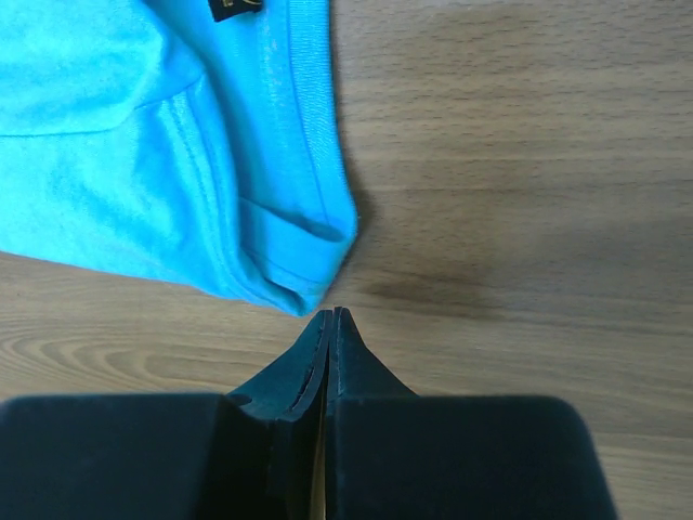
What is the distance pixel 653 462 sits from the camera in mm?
166

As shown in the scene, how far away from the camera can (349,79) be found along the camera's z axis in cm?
13.6

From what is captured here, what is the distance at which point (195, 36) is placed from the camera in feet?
0.447

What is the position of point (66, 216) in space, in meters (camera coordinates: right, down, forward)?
(-0.116, -0.019, 0.174)

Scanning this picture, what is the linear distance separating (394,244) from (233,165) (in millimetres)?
63

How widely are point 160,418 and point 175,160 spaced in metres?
0.138

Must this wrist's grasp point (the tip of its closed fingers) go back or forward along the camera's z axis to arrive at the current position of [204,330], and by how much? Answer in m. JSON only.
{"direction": "forward", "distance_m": 0.045}

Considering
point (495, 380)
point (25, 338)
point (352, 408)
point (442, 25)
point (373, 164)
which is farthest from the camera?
point (25, 338)

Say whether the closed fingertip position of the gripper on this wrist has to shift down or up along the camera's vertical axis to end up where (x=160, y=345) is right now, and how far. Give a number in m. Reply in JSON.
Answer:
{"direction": "down", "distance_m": 0.020}

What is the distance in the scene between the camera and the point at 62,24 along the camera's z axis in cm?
14.2

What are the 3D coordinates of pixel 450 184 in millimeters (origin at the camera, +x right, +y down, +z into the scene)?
(34, -26, 142)

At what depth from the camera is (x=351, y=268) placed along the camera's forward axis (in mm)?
163

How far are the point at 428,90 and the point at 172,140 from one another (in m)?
0.089

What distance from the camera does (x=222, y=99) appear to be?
143 millimetres

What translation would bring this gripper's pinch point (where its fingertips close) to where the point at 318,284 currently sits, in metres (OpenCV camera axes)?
(-0.006, -0.011, 0.009)

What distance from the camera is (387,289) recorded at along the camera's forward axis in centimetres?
16.3

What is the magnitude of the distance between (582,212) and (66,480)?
0.145 meters

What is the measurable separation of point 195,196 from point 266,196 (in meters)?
0.027

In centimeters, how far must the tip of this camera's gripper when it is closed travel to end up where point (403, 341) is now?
3.7

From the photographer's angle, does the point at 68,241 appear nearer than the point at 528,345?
No

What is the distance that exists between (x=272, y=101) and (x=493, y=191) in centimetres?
7.8

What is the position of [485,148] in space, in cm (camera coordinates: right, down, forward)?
(4.3, -3.6, 13.5)

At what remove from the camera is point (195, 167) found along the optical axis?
0.496 ft

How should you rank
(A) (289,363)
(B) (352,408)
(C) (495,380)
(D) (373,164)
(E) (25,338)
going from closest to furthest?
(B) (352,408), (A) (289,363), (D) (373,164), (C) (495,380), (E) (25,338)

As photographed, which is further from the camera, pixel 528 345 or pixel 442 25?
pixel 528 345

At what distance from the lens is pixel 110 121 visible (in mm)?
154

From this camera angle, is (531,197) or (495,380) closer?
(531,197)
